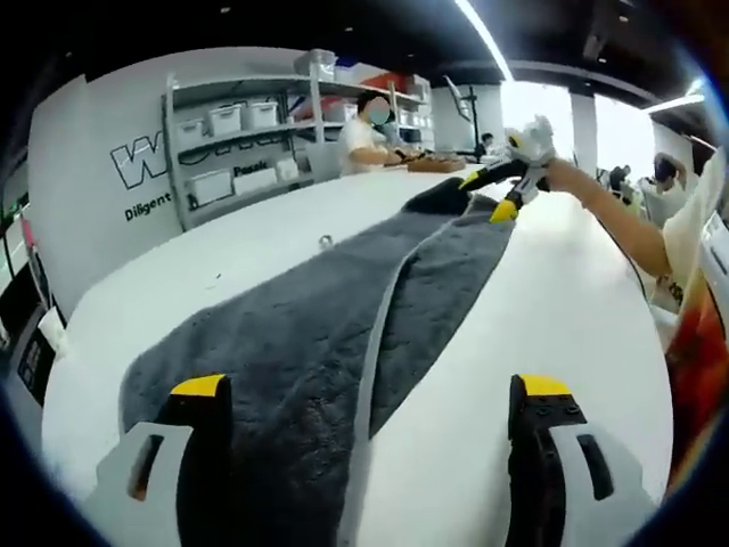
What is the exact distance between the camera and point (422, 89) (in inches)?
148.64

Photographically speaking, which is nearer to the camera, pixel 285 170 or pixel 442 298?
pixel 442 298

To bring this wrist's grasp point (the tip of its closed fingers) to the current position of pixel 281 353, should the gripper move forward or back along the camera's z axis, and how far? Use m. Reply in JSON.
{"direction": "forward", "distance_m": 0.054}

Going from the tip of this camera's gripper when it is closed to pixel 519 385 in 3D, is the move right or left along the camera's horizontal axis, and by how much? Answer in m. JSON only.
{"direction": "right", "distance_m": 0.071}

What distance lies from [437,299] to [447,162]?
120.3 centimetres

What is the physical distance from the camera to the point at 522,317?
0.19 m

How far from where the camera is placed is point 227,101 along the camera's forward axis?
5.737 ft

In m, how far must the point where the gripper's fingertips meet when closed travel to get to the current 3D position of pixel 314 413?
0.05

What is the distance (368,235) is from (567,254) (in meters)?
0.34

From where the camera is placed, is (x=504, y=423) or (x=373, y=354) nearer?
(x=504, y=423)

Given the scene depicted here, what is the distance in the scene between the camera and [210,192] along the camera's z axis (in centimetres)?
173.4

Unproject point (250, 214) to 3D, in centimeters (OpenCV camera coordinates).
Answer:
(-40.2, -20.0, 73.2)

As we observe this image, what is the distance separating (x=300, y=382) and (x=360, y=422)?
5.3 centimetres

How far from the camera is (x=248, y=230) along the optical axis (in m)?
0.55

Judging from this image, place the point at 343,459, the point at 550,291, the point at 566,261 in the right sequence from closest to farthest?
the point at 343,459
the point at 550,291
the point at 566,261

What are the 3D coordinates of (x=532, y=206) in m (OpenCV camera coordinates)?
(0.436, -0.179, 0.520)

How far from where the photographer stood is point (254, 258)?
381mm

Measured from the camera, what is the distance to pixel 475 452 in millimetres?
101

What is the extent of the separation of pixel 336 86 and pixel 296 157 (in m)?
1.06

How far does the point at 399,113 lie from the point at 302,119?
1.74 metres

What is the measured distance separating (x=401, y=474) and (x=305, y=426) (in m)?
0.06

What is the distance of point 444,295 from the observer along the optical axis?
0.749 ft

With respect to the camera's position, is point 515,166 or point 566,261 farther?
point 515,166

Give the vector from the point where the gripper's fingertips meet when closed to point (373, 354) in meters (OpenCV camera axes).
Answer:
(0.005, 0.007, 0.040)

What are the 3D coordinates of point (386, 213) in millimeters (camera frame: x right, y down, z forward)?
(39, -132, 517)

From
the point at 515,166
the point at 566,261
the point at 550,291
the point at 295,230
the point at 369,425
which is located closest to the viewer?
the point at 369,425

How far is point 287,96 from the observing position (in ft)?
7.58
